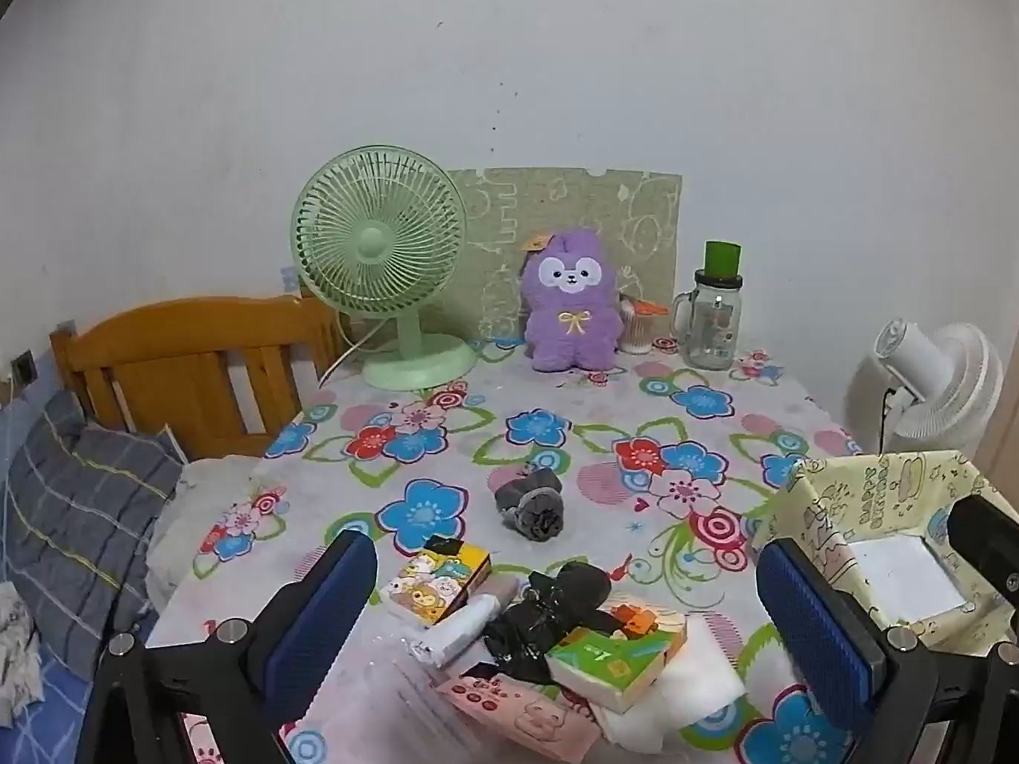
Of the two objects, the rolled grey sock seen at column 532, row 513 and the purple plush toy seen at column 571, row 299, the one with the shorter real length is the rolled grey sock.
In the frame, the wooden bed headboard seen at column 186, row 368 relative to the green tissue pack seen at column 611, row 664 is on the left.
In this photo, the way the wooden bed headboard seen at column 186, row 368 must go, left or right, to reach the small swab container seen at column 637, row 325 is right.
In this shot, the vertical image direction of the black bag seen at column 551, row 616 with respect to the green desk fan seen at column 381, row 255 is down.
